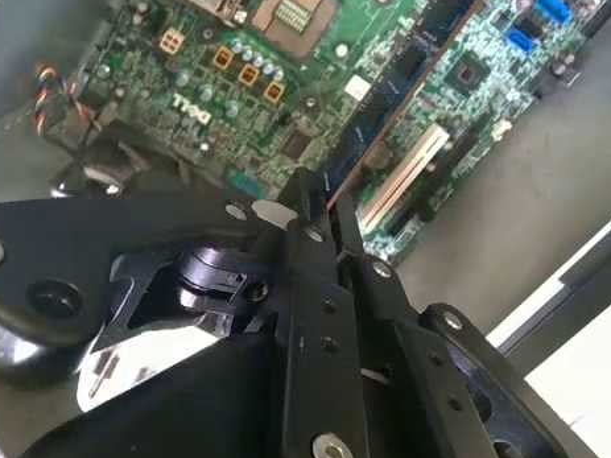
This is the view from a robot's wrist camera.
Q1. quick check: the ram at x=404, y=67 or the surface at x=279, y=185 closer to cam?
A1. The ram at x=404, y=67

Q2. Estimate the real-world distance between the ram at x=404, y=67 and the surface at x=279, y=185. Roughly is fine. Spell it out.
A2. Twenty-two centimetres

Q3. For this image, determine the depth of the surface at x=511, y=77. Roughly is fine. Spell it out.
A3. Thirty-three centimetres

